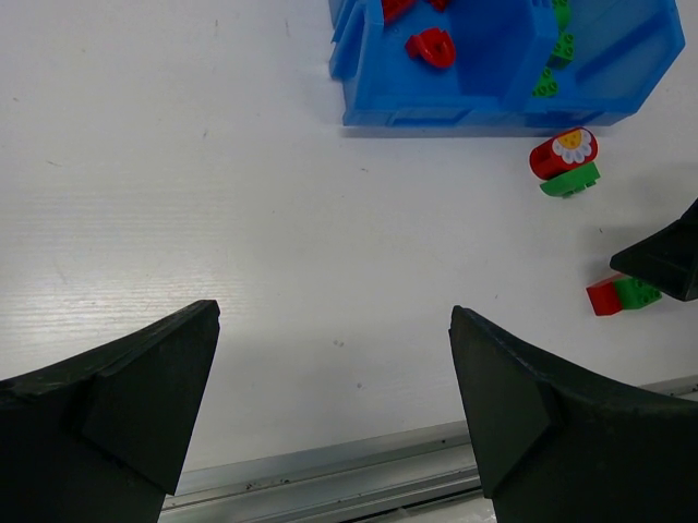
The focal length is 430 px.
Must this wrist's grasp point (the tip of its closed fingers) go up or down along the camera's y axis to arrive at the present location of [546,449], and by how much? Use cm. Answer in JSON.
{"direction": "down", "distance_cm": 1.7}

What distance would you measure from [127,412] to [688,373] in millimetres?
582

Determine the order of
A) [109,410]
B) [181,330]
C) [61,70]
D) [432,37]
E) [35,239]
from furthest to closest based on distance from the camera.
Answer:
1. [432,37]
2. [61,70]
3. [35,239]
4. [181,330]
5. [109,410]

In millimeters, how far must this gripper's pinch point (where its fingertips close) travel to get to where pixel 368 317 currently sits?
232

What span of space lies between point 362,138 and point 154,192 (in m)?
0.19

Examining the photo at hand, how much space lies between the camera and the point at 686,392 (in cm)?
47.1

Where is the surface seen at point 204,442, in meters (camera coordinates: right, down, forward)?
(-0.112, 0.137, 0.329)

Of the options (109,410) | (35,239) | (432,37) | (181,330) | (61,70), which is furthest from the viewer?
(432,37)

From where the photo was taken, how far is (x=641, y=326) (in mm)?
464

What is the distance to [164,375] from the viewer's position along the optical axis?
0.353 feet

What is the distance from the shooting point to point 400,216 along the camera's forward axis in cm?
40.2

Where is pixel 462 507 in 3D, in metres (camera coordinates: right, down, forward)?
(0.100, 0.212, 0.371)

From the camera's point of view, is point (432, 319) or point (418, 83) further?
point (418, 83)

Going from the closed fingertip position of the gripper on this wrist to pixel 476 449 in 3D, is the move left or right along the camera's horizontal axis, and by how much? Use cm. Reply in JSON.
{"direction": "right", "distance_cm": 4.1}

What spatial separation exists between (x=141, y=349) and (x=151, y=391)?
1.1cm

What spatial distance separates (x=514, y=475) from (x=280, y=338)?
0.28 metres

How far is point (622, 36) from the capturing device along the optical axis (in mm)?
425

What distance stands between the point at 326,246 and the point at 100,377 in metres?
0.30

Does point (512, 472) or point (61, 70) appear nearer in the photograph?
point (512, 472)

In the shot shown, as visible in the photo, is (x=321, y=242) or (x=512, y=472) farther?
(x=321, y=242)

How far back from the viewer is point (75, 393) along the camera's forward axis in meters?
0.07

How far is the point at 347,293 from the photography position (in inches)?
14.82

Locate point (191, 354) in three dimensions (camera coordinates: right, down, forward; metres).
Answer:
(-0.046, 0.026, 0.126)

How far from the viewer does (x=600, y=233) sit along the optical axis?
46.5 centimetres

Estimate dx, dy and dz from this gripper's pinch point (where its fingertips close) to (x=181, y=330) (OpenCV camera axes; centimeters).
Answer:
(-4.0, 0.1, -3.1)

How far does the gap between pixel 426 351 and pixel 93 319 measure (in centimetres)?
27.5

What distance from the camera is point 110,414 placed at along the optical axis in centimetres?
8.4
